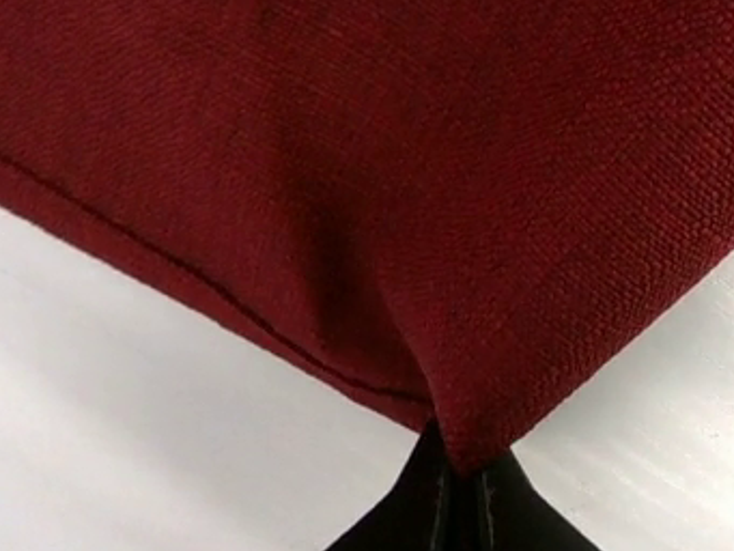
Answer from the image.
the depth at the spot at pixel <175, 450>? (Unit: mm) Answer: 179
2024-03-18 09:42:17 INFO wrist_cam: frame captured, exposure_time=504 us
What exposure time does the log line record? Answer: The log line records an exposure time of 504 us.
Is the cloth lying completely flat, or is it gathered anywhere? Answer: It is gathered to a point at the bottom, where the dark gripper meets it.
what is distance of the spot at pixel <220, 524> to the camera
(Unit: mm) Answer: 185
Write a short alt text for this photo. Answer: A dark red woven cloth is pinched by a black gripper above a pale surface.
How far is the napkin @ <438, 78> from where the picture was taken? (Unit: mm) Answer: 126
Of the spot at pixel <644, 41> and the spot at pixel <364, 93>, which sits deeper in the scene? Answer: spot at pixel <364, 93>
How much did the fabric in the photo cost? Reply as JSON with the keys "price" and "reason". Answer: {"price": null, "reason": "The photo can't show what the fabric cost."}
